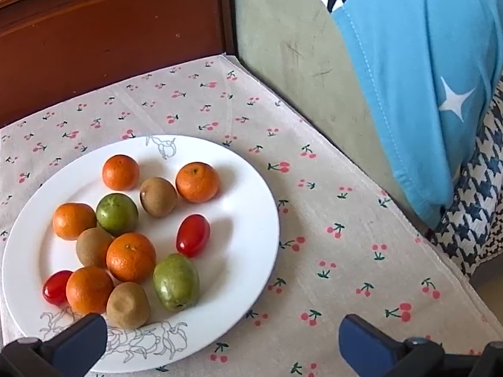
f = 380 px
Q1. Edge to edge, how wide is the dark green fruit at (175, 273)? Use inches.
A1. 1.1 in

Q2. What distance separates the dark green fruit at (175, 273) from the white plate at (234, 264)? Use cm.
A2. 4.2 cm

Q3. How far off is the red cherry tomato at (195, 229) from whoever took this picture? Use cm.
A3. 24.6 cm

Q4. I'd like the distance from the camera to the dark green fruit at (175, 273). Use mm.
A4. 216 mm

